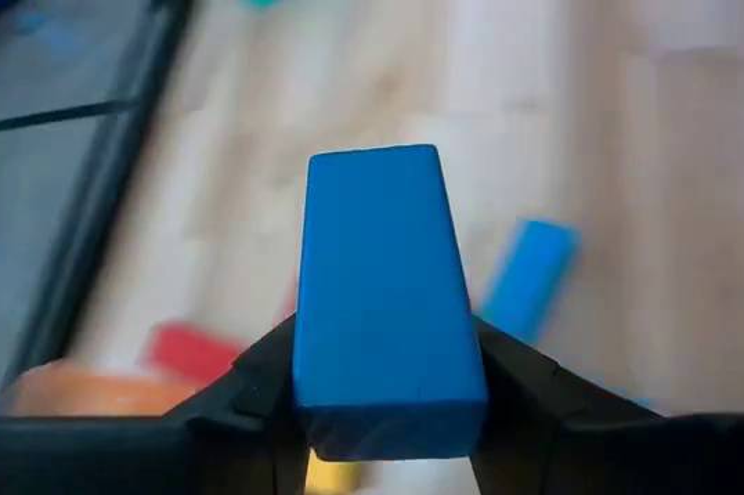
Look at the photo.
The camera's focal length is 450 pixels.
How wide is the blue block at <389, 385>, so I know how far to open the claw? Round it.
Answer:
roughly 3 cm
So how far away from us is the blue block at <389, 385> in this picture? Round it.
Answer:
7 cm, roughly.
